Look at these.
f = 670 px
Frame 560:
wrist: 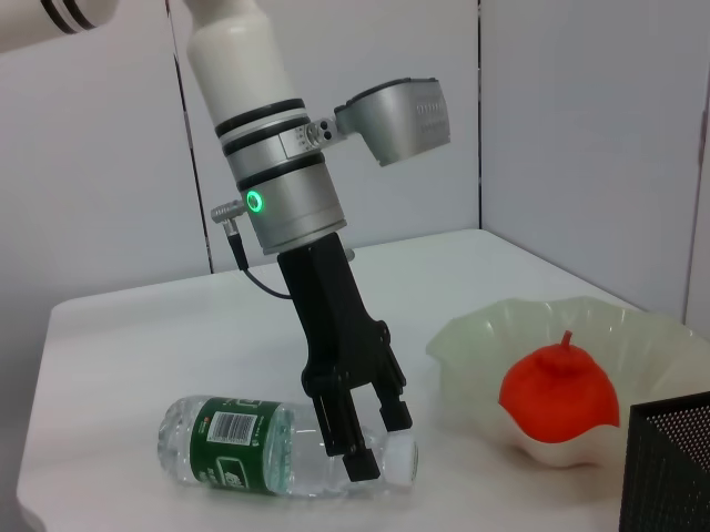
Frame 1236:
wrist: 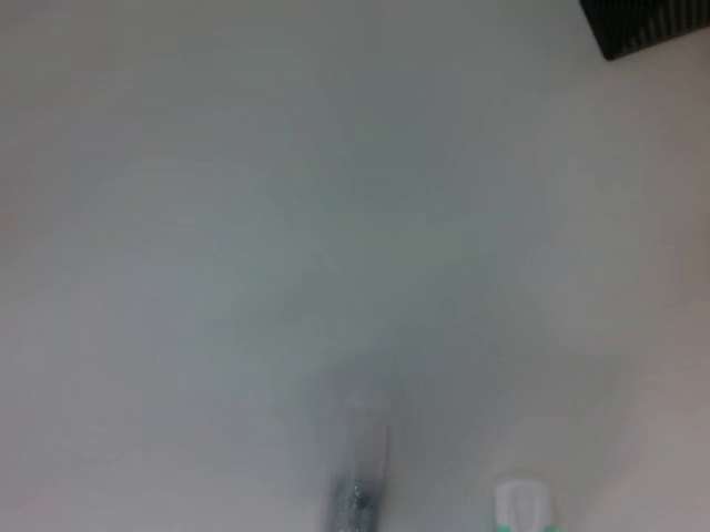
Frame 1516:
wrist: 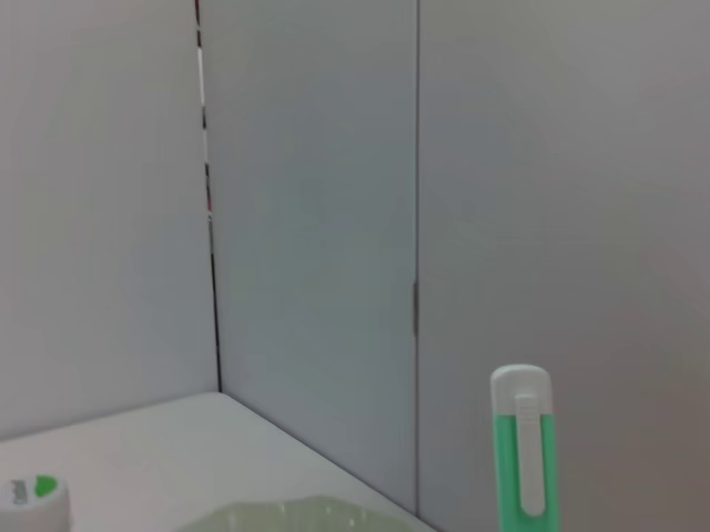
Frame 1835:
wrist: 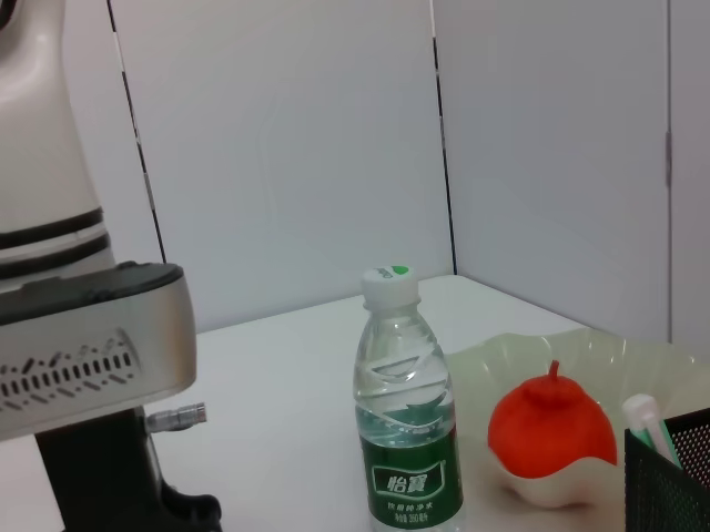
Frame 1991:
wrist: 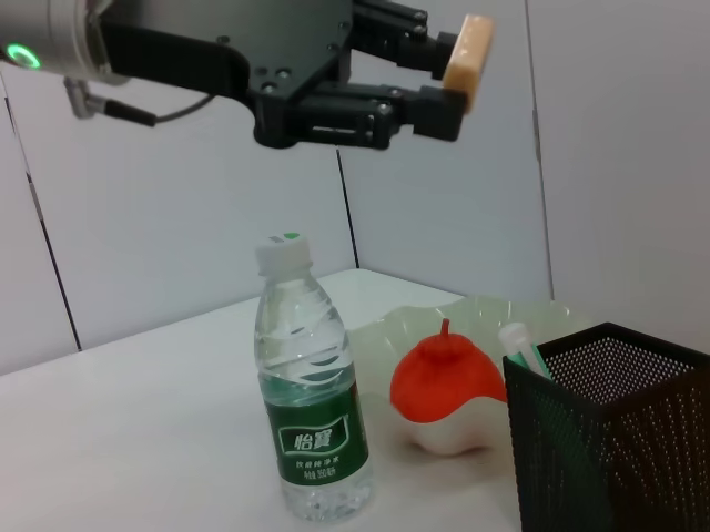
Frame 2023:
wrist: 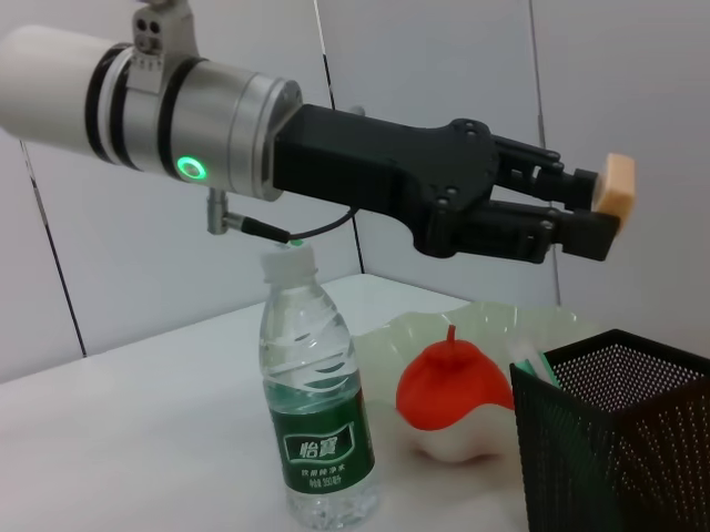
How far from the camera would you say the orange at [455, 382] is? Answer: Somewhere near 464 mm.
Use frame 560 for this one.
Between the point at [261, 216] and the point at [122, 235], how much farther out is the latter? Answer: Looks like 483 mm.
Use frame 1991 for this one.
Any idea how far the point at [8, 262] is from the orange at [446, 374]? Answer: Best guess: 580 mm.
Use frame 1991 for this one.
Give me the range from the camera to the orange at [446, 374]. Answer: 469 mm.
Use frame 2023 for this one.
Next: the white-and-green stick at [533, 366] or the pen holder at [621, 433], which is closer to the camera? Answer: The nearer one is the pen holder.
